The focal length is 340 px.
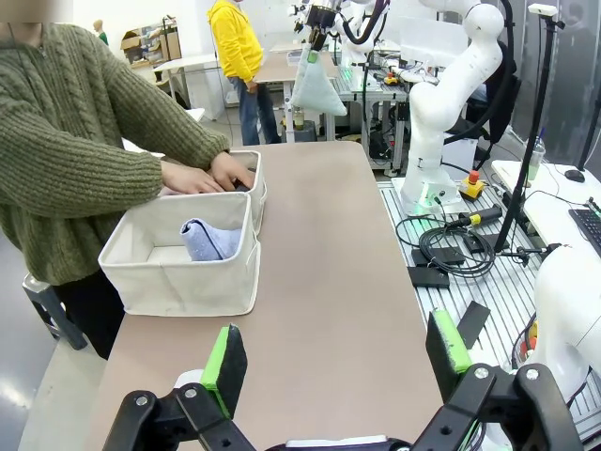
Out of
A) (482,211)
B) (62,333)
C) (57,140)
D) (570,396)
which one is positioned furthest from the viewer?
(62,333)

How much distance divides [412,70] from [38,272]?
2821 millimetres

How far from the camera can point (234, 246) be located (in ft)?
2.124

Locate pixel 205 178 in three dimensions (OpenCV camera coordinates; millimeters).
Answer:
(-214, -114, 758)

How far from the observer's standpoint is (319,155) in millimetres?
1135

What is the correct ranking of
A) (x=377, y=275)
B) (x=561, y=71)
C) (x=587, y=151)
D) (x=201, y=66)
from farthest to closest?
(x=201, y=66)
(x=561, y=71)
(x=587, y=151)
(x=377, y=275)

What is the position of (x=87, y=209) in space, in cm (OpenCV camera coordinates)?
(-39.6, -3.5, 55.7)

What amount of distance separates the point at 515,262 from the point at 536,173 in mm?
470

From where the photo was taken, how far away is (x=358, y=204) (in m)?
0.896

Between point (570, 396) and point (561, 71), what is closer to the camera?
point (570, 396)

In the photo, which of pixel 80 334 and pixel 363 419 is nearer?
pixel 363 419

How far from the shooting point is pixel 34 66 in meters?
0.471

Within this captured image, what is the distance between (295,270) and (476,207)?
2.463 feet

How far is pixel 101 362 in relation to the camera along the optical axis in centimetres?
144.2

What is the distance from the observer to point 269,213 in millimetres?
885

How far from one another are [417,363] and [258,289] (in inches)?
13.38

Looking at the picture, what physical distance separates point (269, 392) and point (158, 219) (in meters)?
0.468

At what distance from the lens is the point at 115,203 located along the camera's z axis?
59.2 centimetres

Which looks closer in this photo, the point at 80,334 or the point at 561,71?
the point at 80,334

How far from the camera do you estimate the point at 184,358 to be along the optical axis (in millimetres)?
556

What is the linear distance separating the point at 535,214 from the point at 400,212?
1.549 feet

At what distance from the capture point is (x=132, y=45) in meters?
3.715

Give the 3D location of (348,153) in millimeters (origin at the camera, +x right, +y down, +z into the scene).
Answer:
(172, -255, 1133)
